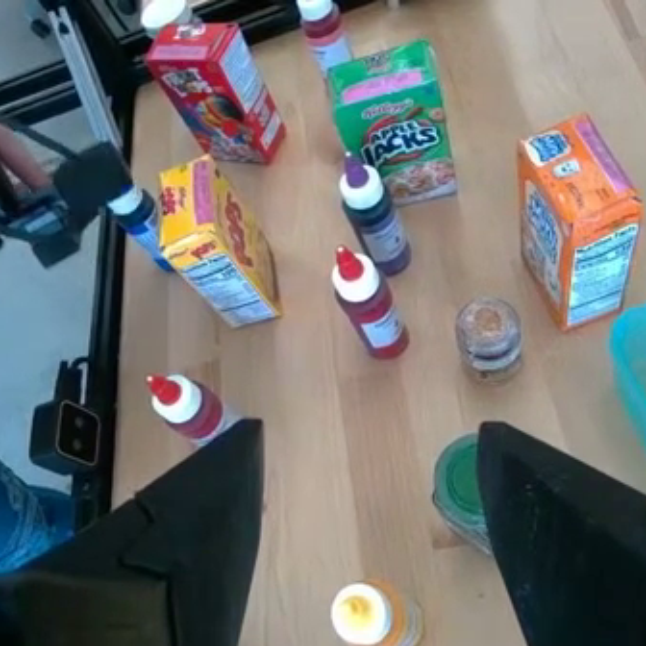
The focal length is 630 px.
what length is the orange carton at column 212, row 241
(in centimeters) 13.5
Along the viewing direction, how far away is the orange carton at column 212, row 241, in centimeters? 40.7
